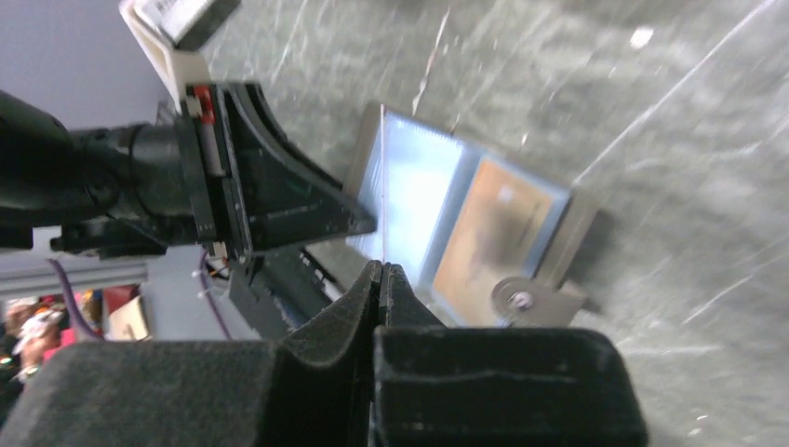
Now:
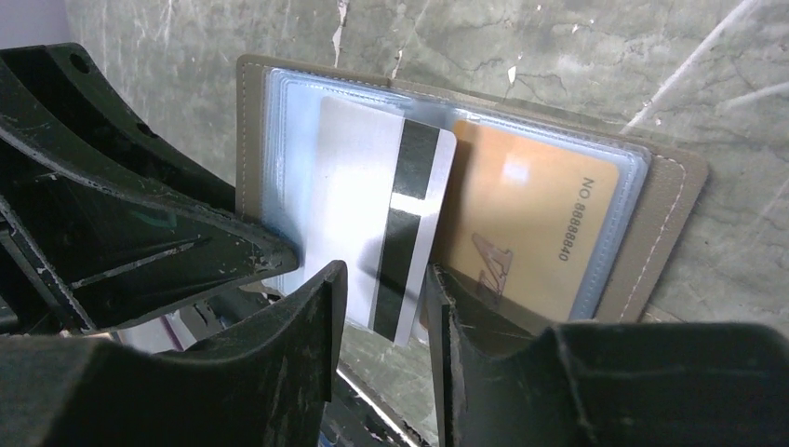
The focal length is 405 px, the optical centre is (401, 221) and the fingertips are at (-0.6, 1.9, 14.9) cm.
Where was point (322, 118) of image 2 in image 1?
[409, 147]
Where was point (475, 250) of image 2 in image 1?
[474, 238]
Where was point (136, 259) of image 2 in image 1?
[284, 210]
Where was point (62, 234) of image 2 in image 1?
[249, 187]
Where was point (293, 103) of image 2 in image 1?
[393, 136]
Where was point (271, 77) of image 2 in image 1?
[379, 121]
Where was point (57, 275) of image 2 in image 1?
[244, 210]
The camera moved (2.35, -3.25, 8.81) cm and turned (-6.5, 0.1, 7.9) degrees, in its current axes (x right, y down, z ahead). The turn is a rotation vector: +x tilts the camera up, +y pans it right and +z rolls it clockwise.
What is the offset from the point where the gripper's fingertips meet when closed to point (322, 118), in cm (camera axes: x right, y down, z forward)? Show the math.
In image 1: (409, 147)
Lens distortion: small
Without the rotation = (409, 147) rotated by (6.5, -0.1, -7.9) degrees = (395, 98)
Parallax in x = 395 - 322 = 73 px
Pixels from centre = 395 - 401 = -6 px
Depth = (focal length * move right - pixels from centre * move ahead) / parallax = (405 * 2.35 - (-6) * 8.81) / 73 = (951.75 - (-52.86)) / 73 = 1004.61 / 73 = 13.8 cm
Right of the camera = (x - centre x) * depth / focal length = (322 - 401) * 13.8 / 405 = -2.7 cm
Down from the camera = (y - centre y) * depth / focal length = (118 - 221) * 13.8 / 405 = -3.5 cm
From the fingertips = (right, down, depth) - fingertips = (-2.7, -3.5, 13.8) - (-0.6, 1.9, 14.9) = (-2.1, -5.4, -1.1) cm
Between the fingers? no
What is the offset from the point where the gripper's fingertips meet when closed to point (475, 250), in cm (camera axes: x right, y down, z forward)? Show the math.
In image 1: (474, 238)
Lens distortion: small
Without the rotation = (474, 238) rotated by (6.5, -0.1, -7.9) degrees = (472, 182)
Parallax in y = 182 - 250 = -68 px
Pixels from centre = 182 - 221 = -39 px
Depth = (focal length * move down - pixels from centre * move ahead) / parallax = (405 * (-3.25) - (-39) * 8.81) / (-68) = (-1316.25 - (-343.59)) / (-68) = -972.66 / (-68) = 14.3 cm
Right of the camera = (x - centre x) * depth / focal length = (475 - 401) * 14.3 / 405 = 2.6 cm
Down from the camera = (y - centre y) * depth / focal length = (250 - 221) * 14.3 / 405 = 1.0 cm
From the fingertips = (right, down, depth) - fingertips = (2.6, 1.0, 14.3) - (-0.6, 1.9, 14.9) = (3.2, -0.9, -0.6) cm
Between the fingers? maybe
